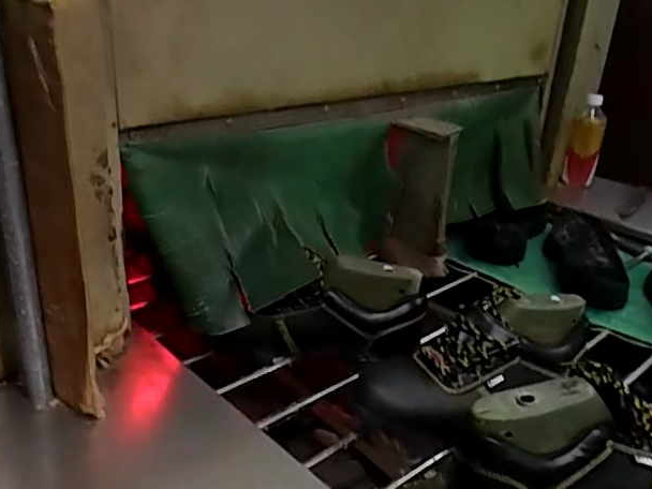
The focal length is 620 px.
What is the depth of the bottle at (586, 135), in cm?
127.3
